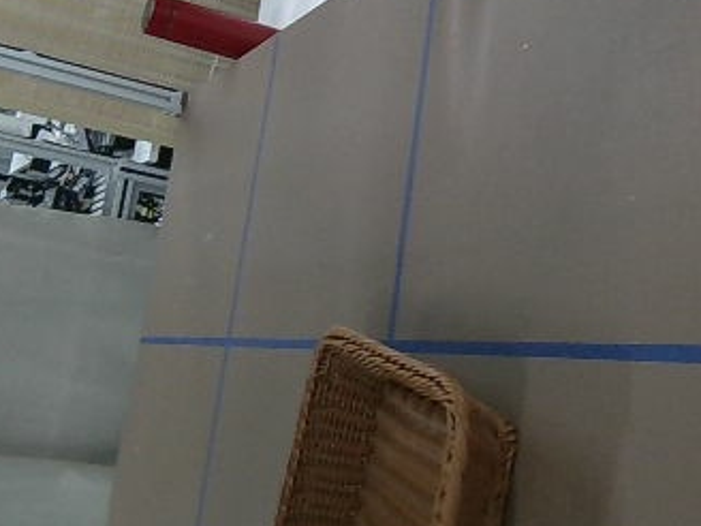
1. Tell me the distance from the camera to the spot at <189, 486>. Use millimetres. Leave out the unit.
1249
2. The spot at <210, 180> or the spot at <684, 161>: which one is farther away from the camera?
spot at <210, 180>
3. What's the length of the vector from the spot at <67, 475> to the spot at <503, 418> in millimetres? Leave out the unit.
1538
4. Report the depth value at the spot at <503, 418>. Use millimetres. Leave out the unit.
689
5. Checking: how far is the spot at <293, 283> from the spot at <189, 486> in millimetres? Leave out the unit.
339
